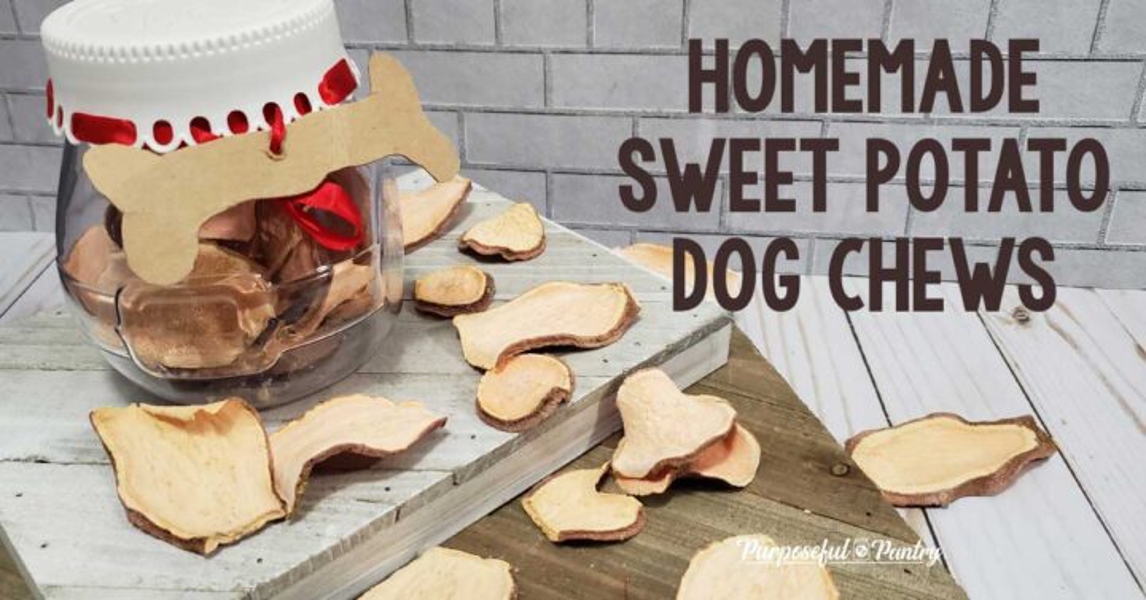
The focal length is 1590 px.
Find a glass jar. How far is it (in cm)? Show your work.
Pixel: (237, 295)
Endpoints: (69, 295), (400, 295)
Apparent span = 400 - 69 = 331 px
Real span ~ 11.0 cm
Distance = focal length * real span / apparent span = 1590 * 11.0 / 331 = 52.8 cm
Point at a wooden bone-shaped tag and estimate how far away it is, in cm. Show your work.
Pixel: (255, 171)
Endpoints: (124, 215), (424, 113)
Apparent span = sqrt((424 - 124)**2 + (215 - 113)**2) = 317 px
Real span ~ 9.7 cm
Distance = focal length * real span / apparent span = 1590 * 9.7 / 317 = 48.7 cm
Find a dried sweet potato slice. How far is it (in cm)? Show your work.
Pixel: (947, 457)
Endpoints: (857, 463), (1054, 448)
Apparent span = sqrt((1054 - 857)**2 + (463 - 448)**2) = 198 px
Real span ~ 7.8 cm
Distance = focal length * real span / apparent span = 1590 * 7.8 / 198 = 62.6 cm
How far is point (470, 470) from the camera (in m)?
0.522
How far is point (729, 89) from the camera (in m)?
0.786
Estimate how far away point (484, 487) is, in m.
0.534
